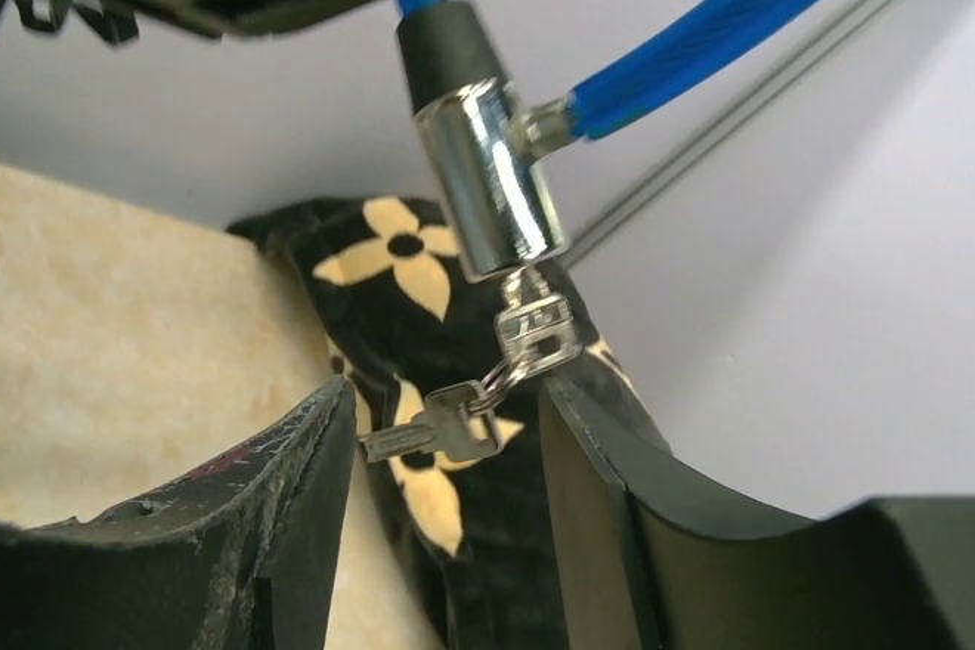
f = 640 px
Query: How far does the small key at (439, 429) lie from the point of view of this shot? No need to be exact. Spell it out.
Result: One hundred fifty millimetres
